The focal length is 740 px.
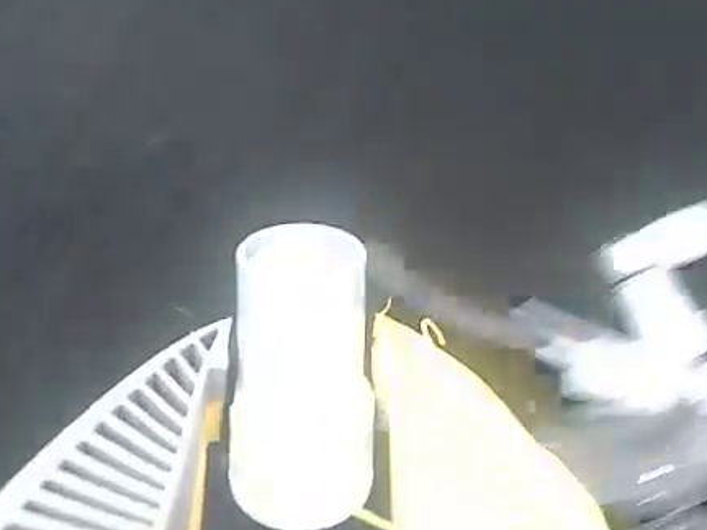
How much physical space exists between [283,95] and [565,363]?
18.3cm

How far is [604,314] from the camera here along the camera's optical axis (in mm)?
342

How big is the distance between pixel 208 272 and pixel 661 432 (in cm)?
20.0

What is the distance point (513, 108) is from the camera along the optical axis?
37.7cm

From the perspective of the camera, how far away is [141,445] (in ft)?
0.31

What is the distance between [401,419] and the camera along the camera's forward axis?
0.341ft

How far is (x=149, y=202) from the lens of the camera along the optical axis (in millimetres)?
338

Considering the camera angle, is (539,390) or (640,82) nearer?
(539,390)

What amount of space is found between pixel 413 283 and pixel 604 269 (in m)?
0.09

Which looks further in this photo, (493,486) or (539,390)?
(539,390)

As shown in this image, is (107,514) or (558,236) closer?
(107,514)

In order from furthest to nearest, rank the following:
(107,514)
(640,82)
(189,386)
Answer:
1. (640,82)
2. (189,386)
3. (107,514)

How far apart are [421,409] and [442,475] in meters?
0.01

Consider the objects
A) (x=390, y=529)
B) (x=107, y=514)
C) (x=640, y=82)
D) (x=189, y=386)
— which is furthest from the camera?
(x=640, y=82)

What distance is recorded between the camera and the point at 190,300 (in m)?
0.32

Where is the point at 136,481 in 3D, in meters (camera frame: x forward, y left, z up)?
(0.089, 0.026, -0.026)

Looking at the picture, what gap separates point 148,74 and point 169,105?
0.069ft

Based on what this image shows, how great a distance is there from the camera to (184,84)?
0.36 m

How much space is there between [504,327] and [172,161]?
0.17 metres

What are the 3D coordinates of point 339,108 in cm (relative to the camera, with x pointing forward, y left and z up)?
(36.7, 0.7, 7.8)

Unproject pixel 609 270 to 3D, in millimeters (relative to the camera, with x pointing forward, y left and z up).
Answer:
(351, -119, -2)

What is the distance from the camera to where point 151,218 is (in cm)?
33.5

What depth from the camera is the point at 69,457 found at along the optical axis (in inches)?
3.58
